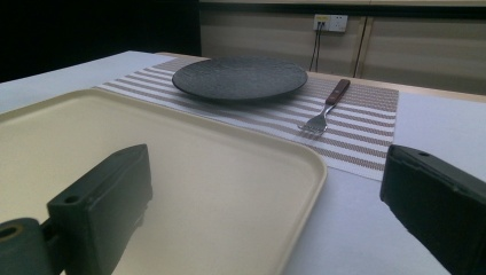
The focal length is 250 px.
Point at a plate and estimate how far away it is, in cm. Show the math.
Position in the image: (236, 77)
Edge pixels: (173, 78), (306, 78)
Apparent span = 306 - 173 = 133 px
Physical span: about 20.1 cm
Depth = focal length * physical span / apparent span = 250 * 20.1 / 133 = 37.8 cm
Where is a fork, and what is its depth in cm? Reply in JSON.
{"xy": [316, 125], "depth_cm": 28.5}
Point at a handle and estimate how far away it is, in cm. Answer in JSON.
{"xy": [336, 94], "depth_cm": 34.1}
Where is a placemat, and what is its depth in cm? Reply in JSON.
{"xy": [353, 143], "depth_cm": 25.3}
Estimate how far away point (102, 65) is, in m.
0.532
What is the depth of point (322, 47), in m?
1.408
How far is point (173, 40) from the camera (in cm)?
119.1
